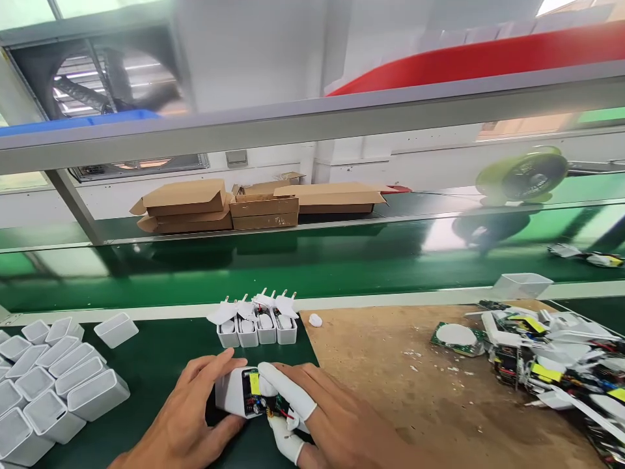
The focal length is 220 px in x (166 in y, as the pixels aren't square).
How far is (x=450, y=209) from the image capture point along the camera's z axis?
1232mm

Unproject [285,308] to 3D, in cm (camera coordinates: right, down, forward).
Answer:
(-4.4, 16.1, 37.0)

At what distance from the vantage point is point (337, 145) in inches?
71.80

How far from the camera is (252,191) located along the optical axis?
1685 millimetres

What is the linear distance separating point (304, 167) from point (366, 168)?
488 mm

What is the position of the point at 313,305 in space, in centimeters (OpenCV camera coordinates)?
(-0.3, 19.1, 47.6)

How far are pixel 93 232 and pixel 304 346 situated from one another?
2.803ft

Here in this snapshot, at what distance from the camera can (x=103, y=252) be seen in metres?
0.697

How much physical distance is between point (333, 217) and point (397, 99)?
0.722 meters

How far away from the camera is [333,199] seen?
97.6cm

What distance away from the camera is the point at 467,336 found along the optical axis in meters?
0.433

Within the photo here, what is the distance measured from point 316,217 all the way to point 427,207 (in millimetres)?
542

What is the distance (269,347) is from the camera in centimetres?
38.3

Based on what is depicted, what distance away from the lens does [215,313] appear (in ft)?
1.071

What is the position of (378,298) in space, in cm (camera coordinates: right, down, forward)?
(12.0, 17.3, 52.8)

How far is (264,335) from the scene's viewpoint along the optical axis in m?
0.356
